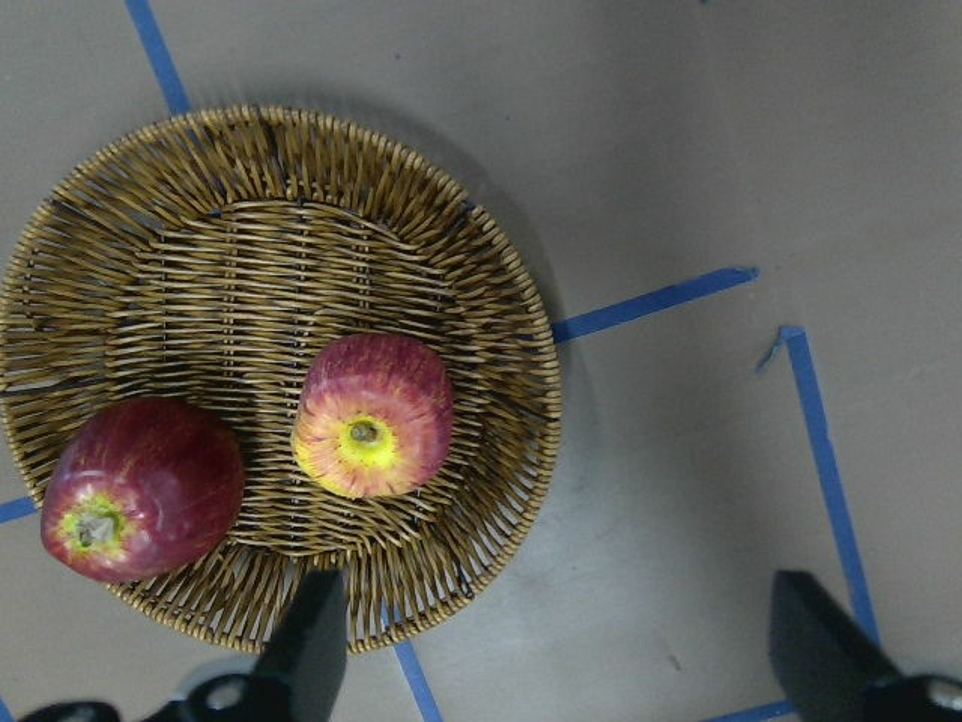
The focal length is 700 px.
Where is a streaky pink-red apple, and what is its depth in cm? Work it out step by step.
Location: (376, 409)
Endpoints: (372, 334), (372, 495)
Apparent size = 495 - 334 = 161 px
Actual size: about 6.6 cm
Distance = focal length * actual size / apparent size = 700 * 6.6 / 161 = 28.7 cm
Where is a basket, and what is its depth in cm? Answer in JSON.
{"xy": [229, 239], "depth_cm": 32.9}
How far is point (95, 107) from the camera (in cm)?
31.9
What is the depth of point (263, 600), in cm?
35.0
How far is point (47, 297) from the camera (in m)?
0.314
